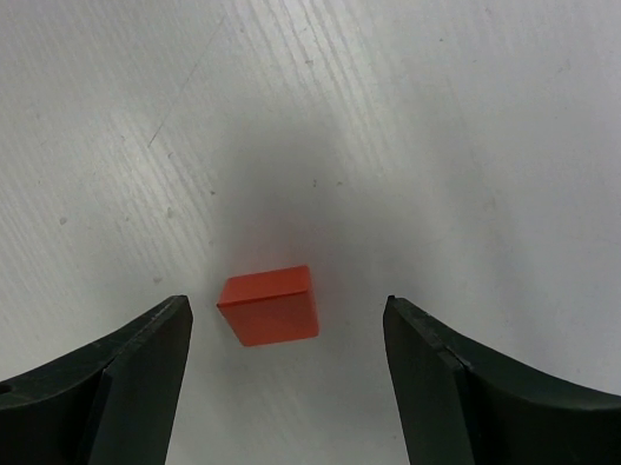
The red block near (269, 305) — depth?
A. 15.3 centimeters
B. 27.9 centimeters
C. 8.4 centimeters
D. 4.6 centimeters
A
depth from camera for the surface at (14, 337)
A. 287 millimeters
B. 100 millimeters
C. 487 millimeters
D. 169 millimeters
D
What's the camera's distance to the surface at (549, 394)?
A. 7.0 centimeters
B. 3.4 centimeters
A
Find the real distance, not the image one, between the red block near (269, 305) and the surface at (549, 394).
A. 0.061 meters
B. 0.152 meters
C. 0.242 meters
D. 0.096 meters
D
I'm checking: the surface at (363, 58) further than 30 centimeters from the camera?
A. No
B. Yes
A
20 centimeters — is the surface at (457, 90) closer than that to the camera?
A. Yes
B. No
A
